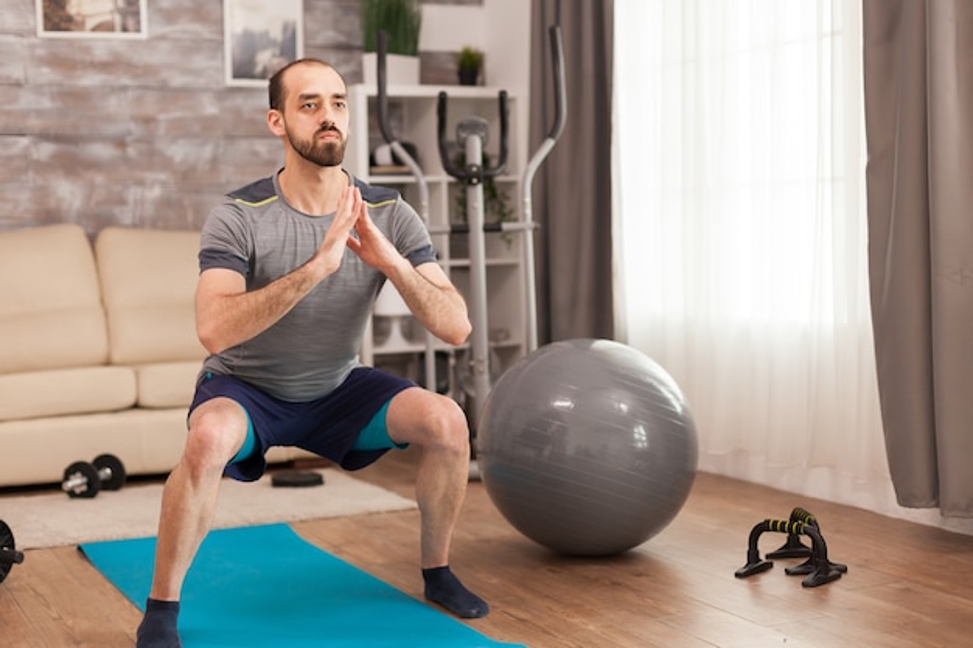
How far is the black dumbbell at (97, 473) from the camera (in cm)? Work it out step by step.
Opposite edges: (61, 486), (125, 467)
Physical size: about 22.6 cm
Apparent size = sqrt((125 - 61)^2 + (486 - 467)^2) = 67 px
Focal length: about 1400 px
Distance from the camera = focal length * physical size / apparent size = 1400 * 22.6 / 67 = 472.2 cm
